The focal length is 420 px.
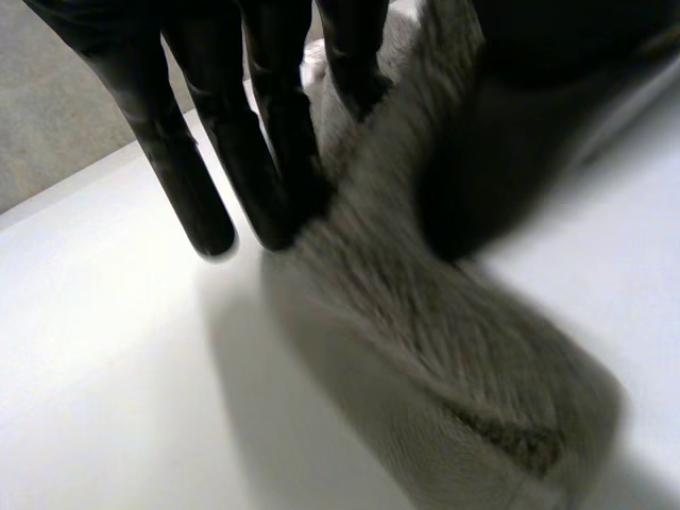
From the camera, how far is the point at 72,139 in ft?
1.96

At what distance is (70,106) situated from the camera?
0.58 m

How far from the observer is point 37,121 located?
571 mm

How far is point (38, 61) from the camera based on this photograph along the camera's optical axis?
1.787 feet

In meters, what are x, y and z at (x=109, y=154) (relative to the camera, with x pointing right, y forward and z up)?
(-0.345, 0.619, 0.155)

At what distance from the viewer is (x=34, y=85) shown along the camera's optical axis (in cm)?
55.4

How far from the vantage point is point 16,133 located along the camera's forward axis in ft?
1.86

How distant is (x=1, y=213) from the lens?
0.60m

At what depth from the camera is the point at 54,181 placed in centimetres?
60.8

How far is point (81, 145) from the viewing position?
60.2 centimetres

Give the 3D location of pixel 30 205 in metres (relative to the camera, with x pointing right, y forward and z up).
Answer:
(-0.421, 0.560, 0.072)
